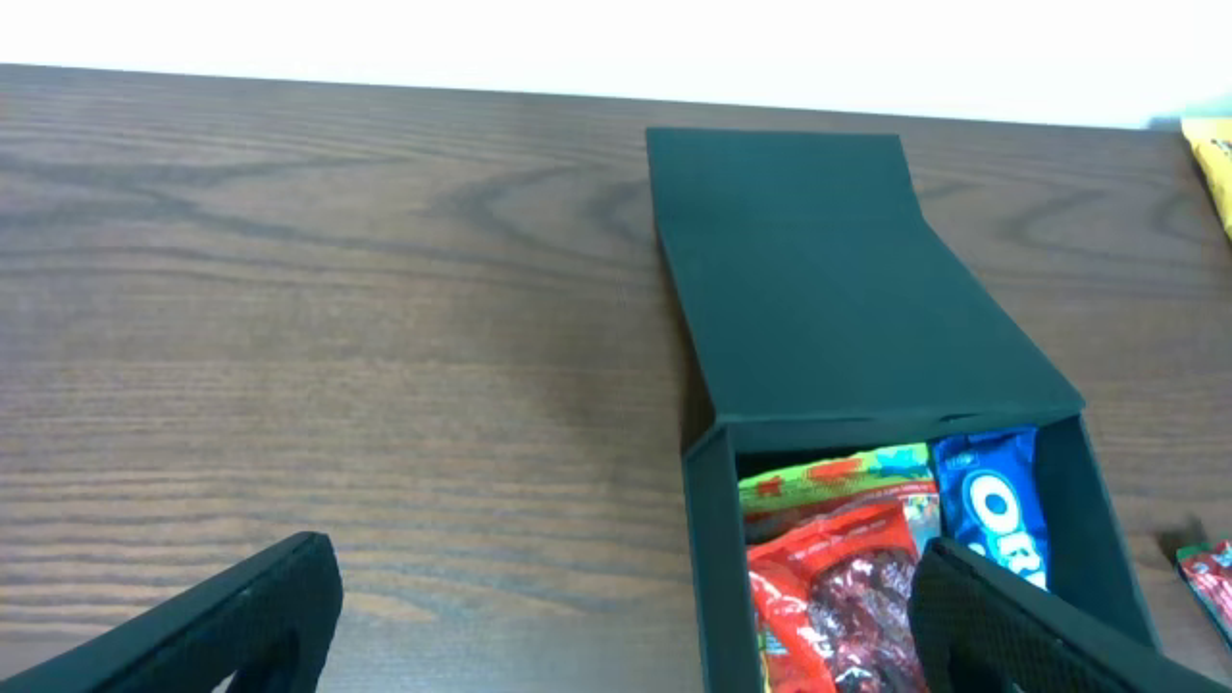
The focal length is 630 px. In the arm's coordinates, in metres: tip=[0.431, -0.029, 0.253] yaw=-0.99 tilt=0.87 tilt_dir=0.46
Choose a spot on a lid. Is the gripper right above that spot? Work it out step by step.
Lid: at (849, 328)
Where the gripper would land: (549, 602)
Error right in the image: about 0.161 m
Error up in the image: about 0.145 m
Image right, in the arm's axes = (cos(yaw), sin(yaw)) = (cos(-0.99), sin(-0.99)) = (0.549, -0.836)
Image up, in the arm's axes = (-sin(yaw), cos(yaw)) = (0.836, 0.549)
Move = error right * image right + error up * image up = 0.161 * (0.549, -0.836) + 0.145 * (0.836, 0.549) = (0.210, -0.055) m
New position = tip + move = (0.431, -0.029) + (0.210, -0.055) = (0.641, -0.084) m
Distance to move = sqrt(0.210^2 + (-0.055)^2) = 0.217 m
Lined up (within 0.02 m)? 0.217 >= 0.02, so no
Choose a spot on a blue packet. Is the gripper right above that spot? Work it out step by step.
Blue packet: at (986, 482)
Where the gripper would land: (549, 602)
Error right in the image: about 0.232 m
Error up in the image: about 0.062 m
Image right, in the arm's axes = (cos(yaw), sin(yaw)) = (cos(-0.99), sin(-0.99)) = (0.549, -0.836)
Image up, in the arm's axes = (-sin(yaw), cos(yaw)) = (0.836, 0.549)
Move = error right * image right + error up * image up = 0.232 * (0.549, -0.836) + 0.062 * (0.836, 0.549) = (0.179, -0.160) m
New position = tip + move = (0.431, -0.029) + (0.179, -0.160) = (0.610, -0.189) m
Distance to move = sqrt(0.179^2 + (-0.160)^2) = 0.240 m
Lined up (within 0.02 m)? 0.240 >= 0.02, so no
